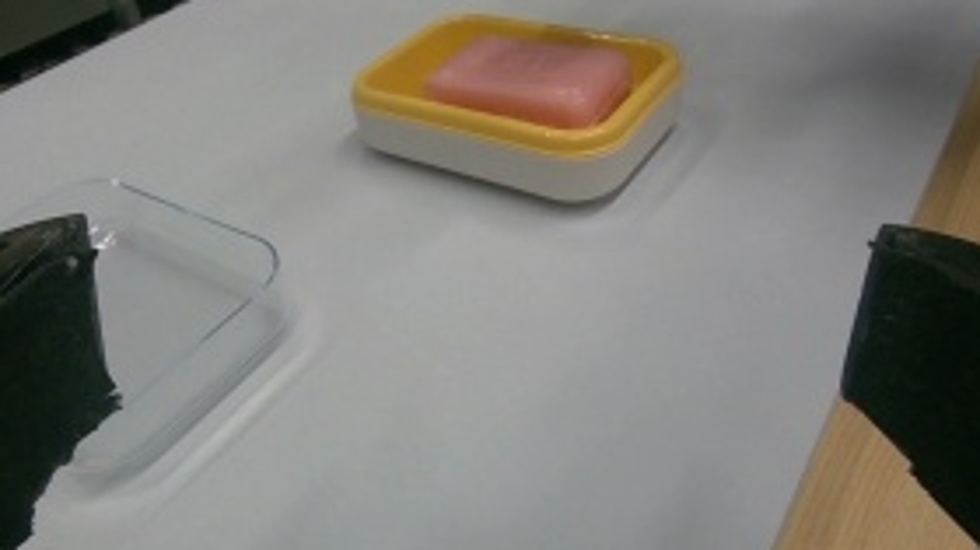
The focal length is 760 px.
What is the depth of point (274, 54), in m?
0.478
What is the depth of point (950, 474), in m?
0.076
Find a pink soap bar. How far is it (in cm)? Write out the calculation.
Position in the image: (554, 85)
Edges: (440, 73), (628, 91)
Apparent size = √((628 − 440)² + (91 − 73)²) = 189 px
Actual size ≈ 7.8 cm
Depth = focal length × actual size / apparent size = 760 × 7.8 / 189 = 31.4 cm
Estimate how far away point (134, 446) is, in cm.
23.5
